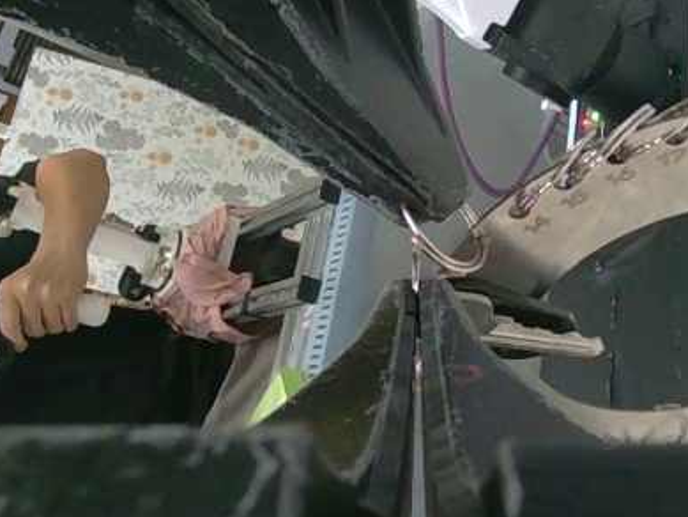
1. How far away does the point at x=229, y=153 sit from the point where this was shot?
A) 486.9 cm B) 136.2 cm C) 257.6 cm D) 920.5 cm
C
2. Distance, the point at x=183, y=385 to the point at x=483, y=156?
A) 94.7 cm B) 65.8 cm C) 136.4 cm
B
3. Guess how far the point at x=441, y=133 is from the lens.
A) 15.4 cm B) 7.9 cm
A
4. Tell me the distance from the viewpoint to the point at x=55, y=128.
A) 245.1 cm B) 113.0 cm
A
5. what depth is the point at x=457, y=413 at
A) 3.0 cm B) 4.9 cm C) 8.2 cm
C
